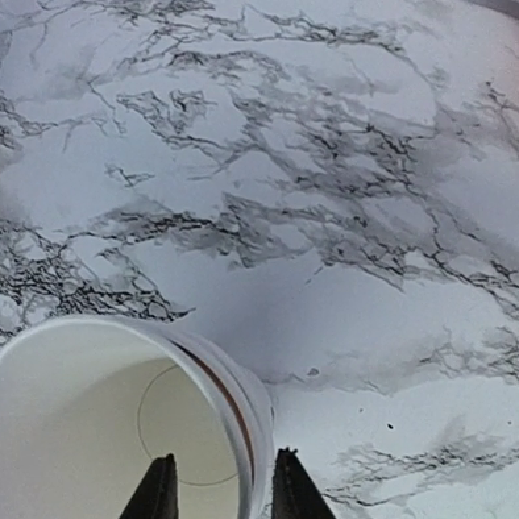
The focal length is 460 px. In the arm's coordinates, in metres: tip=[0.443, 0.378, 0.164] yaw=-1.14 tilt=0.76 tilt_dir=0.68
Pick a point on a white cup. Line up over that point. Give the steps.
White cup: at (86, 398)
Going straight down, the gripper lands at: (235, 466)
Error right in the image ≈ -0.067 m
Error up in the image ≈ 0.013 m
Image right, in the arm's axes = (cos(yaw), sin(yaw)) = (cos(-1.14), sin(-1.14)) = (0.418, -0.909)
Image up, in the arm's axes = (-sin(yaw), cos(yaw)) = (0.909, 0.418)
Move = error right × image right + error up × image up = -0.067 × (0.418, -0.909) + 0.013 × (0.909, 0.418) = (-0.016, 0.066) m
Goal = tip + move = (0.443, 0.378) + (-0.016, 0.066) = (0.427, 0.444) m
Distance to move = √((-0.016)² + 0.066²) = 0.068 m
Lined up already (within 0.02 m)? 0.068 ≥ 0.02, so no
